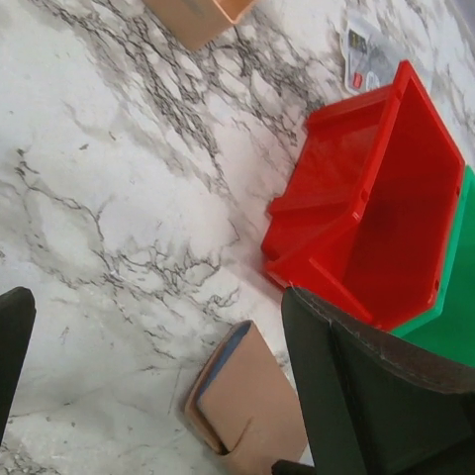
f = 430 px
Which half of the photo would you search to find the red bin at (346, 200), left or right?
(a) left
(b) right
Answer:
b
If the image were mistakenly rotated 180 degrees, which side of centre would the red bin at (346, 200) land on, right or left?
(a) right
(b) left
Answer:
b
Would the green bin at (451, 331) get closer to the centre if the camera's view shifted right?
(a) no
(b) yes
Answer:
b
